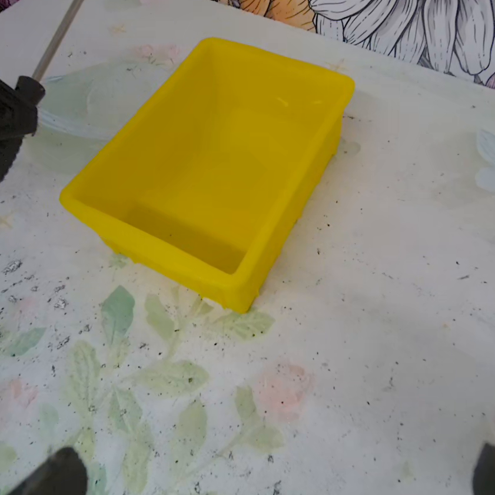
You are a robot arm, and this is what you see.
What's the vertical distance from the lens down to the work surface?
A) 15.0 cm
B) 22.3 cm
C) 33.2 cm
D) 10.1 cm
C
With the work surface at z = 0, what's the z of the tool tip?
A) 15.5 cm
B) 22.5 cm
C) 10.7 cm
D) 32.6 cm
B
